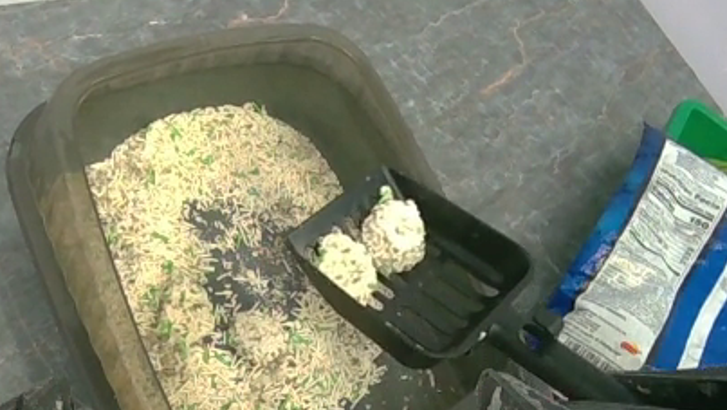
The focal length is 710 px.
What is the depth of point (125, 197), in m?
0.49
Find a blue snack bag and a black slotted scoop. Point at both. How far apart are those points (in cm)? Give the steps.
Blue snack bag: at (699, 273), depth: about 51.8 cm
Black slotted scoop: at (430, 311), depth: about 38.7 cm
Offset across the image: about 22.8 cm
Depth offset = 51.8 - 38.7 = 13.1 cm
Distance = sqrt(offset across the image^2 + depth offset^2) = sqrt(22.8^2 + 13.1^2) = 26.3 cm
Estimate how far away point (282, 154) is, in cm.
54.1
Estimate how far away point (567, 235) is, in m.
0.61
